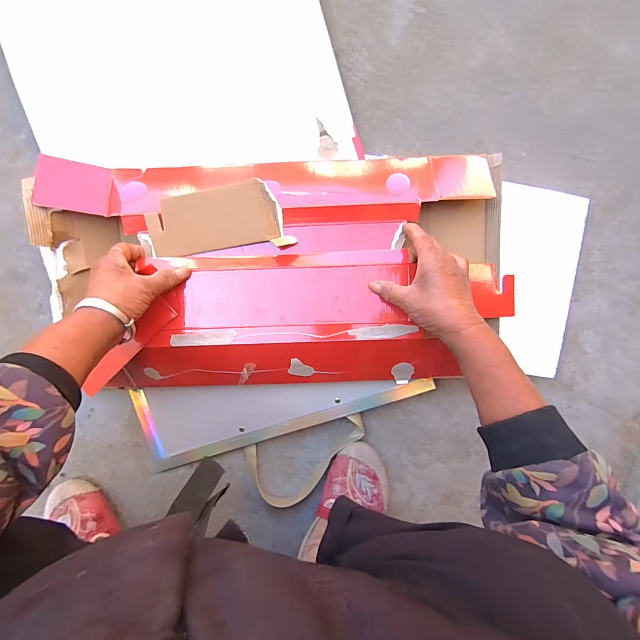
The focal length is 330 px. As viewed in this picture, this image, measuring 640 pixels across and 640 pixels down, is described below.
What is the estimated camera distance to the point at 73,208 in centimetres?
39.6

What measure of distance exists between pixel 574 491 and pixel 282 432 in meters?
0.340

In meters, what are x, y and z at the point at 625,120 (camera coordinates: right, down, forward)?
(0.455, -0.297, 0.486)

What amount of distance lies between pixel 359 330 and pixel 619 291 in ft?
1.408

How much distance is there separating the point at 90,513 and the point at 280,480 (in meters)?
0.258

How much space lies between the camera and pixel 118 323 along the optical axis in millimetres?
330

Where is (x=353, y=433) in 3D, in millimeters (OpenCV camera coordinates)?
(50, 170, 488)

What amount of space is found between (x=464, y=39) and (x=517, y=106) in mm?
121

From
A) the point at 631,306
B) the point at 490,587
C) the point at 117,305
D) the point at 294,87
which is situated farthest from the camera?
the point at 631,306

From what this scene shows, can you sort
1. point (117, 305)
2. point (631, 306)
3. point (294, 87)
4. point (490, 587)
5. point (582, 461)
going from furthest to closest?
point (631, 306)
point (294, 87)
point (117, 305)
point (582, 461)
point (490, 587)

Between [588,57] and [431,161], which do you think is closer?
[431,161]

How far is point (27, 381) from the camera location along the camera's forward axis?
9.37 inches

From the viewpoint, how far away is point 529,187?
1.660 ft

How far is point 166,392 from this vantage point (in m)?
0.475

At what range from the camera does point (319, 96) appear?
1.475 ft

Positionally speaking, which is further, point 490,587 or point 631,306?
point 631,306

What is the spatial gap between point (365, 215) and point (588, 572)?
0.370m

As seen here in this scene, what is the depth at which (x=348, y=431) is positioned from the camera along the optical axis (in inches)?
19.45

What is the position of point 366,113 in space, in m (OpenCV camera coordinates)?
(0.068, -0.299, 0.474)

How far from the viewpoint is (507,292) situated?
0.428 meters

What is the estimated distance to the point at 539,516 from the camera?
273 millimetres

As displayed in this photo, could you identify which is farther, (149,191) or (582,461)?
(149,191)

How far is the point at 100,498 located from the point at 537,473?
1.773 feet
